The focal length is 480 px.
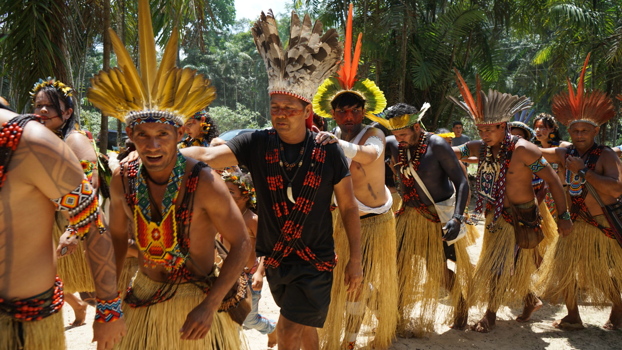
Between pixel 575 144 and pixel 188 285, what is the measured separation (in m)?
4.46

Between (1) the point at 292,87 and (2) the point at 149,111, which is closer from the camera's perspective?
(2) the point at 149,111

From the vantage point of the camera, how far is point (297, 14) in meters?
2.84

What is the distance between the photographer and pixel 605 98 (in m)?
5.23

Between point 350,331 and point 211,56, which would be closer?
point 350,331

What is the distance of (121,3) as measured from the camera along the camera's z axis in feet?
26.7

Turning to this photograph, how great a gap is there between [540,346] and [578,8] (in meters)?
12.8

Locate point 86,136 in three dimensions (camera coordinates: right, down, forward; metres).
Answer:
(-1.89, -0.32, 4.03)

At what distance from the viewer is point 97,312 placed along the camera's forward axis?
6.93 ft

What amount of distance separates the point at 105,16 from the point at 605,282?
23.8 feet

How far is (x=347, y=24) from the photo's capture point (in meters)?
3.64

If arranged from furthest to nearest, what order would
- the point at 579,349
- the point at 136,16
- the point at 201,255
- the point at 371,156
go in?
1. the point at 136,16
2. the point at 579,349
3. the point at 371,156
4. the point at 201,255

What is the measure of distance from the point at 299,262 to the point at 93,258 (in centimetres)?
128

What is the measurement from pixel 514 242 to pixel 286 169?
2.90 meters

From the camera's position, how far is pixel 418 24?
1415 cm

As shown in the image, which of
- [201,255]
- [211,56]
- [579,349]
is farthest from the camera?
[211,56]

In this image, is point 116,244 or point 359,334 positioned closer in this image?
point 116,244

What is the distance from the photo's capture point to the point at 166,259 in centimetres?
233

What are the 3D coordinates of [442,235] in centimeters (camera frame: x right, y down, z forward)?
(129, 59, 469)

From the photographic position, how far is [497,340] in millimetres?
4543

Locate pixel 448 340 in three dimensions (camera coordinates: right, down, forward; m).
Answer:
(1.29, 1.55, 4.50)

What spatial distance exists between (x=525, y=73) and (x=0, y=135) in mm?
34969

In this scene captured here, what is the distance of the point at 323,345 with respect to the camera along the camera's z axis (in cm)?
407
